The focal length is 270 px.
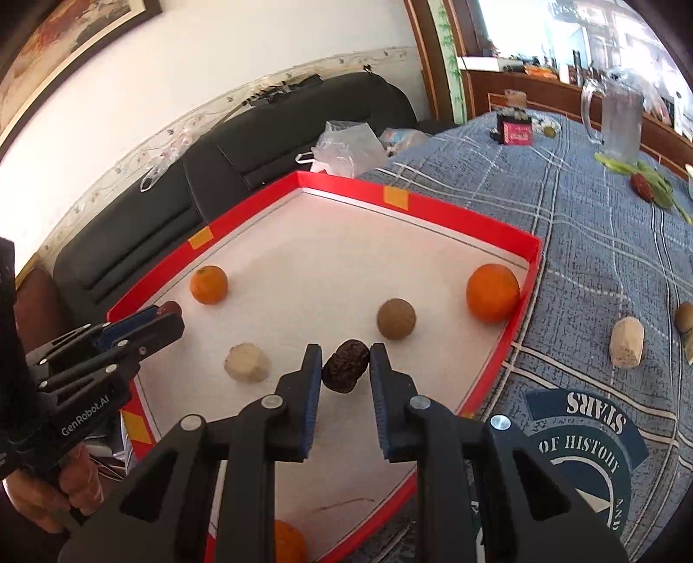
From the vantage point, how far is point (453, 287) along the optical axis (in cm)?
15.9

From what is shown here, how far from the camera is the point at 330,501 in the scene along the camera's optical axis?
3.64 inches

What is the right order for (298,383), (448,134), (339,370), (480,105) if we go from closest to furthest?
(298,383) < (339,370) < (448,134) < (480,105)

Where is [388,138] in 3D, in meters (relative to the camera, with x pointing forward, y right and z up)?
(0.853, 0.166, 0.535)

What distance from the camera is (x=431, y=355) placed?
132 mm

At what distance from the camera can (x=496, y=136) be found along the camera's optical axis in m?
0.297

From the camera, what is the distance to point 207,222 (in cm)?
83.6

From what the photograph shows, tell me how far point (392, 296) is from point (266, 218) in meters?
0.169

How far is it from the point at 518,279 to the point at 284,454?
16.5cm

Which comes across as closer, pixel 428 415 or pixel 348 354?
pixel 428 415

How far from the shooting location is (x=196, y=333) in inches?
6.88

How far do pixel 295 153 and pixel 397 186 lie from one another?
77.9 centimetres

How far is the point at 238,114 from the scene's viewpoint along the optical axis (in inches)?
33.21

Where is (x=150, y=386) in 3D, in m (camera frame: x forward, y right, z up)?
(0.149, -0.142, -0.074)

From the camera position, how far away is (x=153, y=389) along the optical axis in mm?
147

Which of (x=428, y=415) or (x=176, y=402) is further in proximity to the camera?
(x=176, y=402)

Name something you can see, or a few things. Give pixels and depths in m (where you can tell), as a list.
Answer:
- red-walled white tray [433, 202]: 0.185 m
- dark wrinkled date [344, 366]: 0.114 m
- glass jug [615, 121]
- pale chunk [247, 363]: 0.135 m
- tablecloth [585, 243]
- brown round fruit [396, 318]: 0.134 m

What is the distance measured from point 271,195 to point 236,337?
0.168 metres
